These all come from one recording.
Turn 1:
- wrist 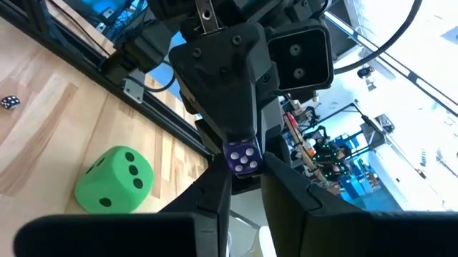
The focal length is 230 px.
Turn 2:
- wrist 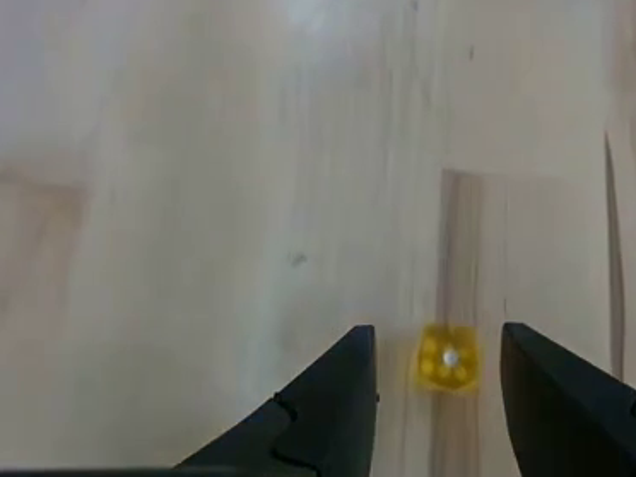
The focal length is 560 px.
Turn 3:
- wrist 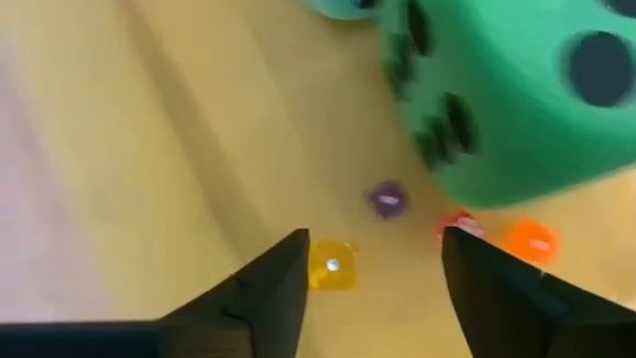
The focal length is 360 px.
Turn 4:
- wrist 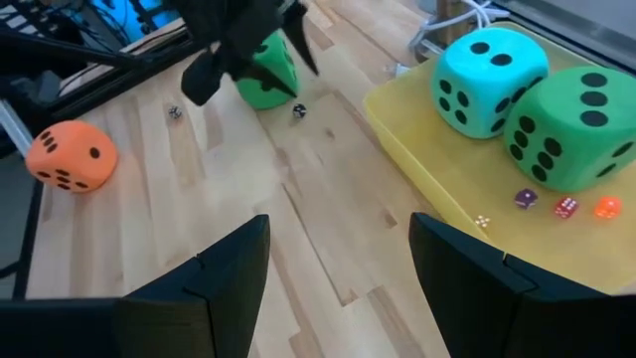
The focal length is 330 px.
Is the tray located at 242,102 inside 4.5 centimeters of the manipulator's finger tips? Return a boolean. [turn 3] false
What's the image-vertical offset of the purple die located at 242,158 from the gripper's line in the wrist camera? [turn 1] 1.1 centimeters up
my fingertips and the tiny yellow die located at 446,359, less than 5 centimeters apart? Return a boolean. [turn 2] true
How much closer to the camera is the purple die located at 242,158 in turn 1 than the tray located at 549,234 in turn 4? 19.0 centimeters
